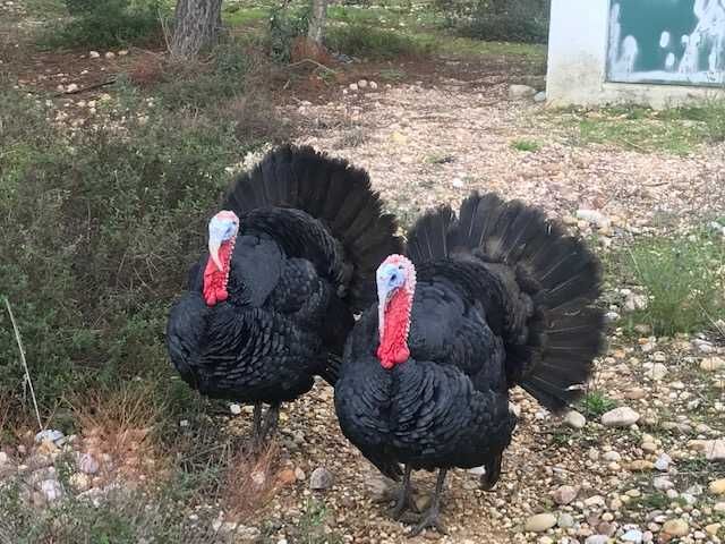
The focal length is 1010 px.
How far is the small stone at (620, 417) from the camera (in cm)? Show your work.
Opposite edges: (601, 416), (639, 416)
Actual span ≈ 18.8 cm
Apparent span = 639 - 601 = 38 px
Depth = focal length × actual span / apparent span = 1010 × 18.8 / 38 = 499.7 cm
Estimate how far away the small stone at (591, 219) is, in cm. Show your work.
Opposite edges: (577, 210), (610, 225)
Actual span ≈ 27.5 cm
Apparent span = √((610 - 577)² + (225 - 210)²) = 36 px
Depth = focal length × actual span / apparent span = 1010 × 27.5 / 36 = 771.5 cm
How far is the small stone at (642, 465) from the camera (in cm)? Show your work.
Opposite edges: (628, 465), (653, 465)
Actual span ≈ 11.7 cm
Apparent span = 653 - 628 = 25 px
Depth = focal length × actual span / apparent span = 1010 × 11.7 / 25 = 472.7 cm
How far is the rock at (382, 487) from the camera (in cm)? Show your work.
Opposite edges: (365, 487), (397, 487)
Actual span ≈ 14.7 cm
Apparent span = 397 - 365 = 32 px
Depth = focal length × actual span / apparent span = 1010 × 14.7 / 32 = 464.0 cm
